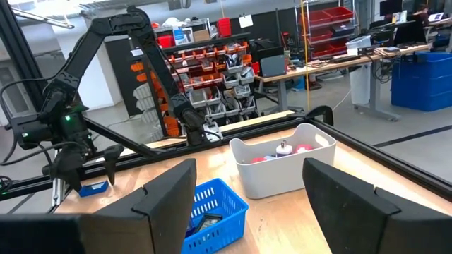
axial distance tip to the basket located at (217, 200)	25.4 cm.
L/R offset to the basket located at (217, 200)	2.9 cm left.
